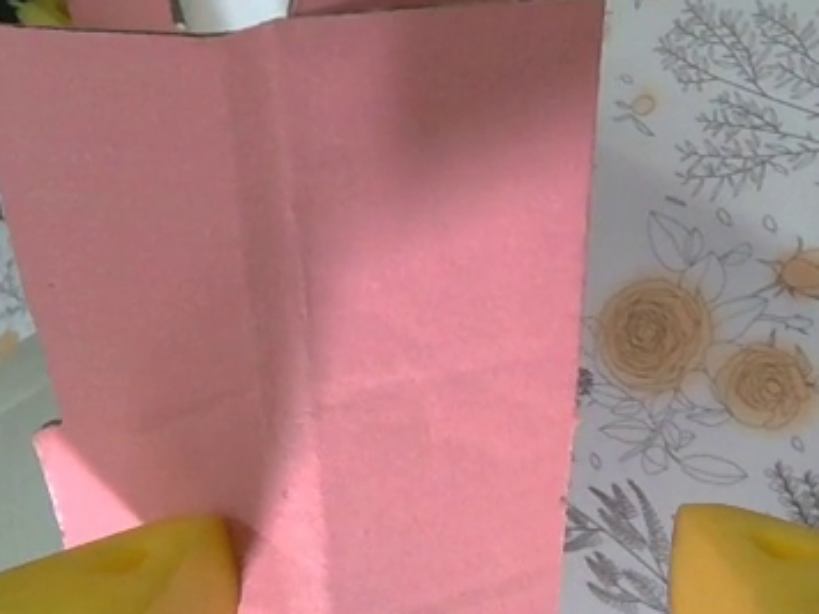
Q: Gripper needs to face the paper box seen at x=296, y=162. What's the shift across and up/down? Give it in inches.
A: 0.5 to the left; 1.8 up
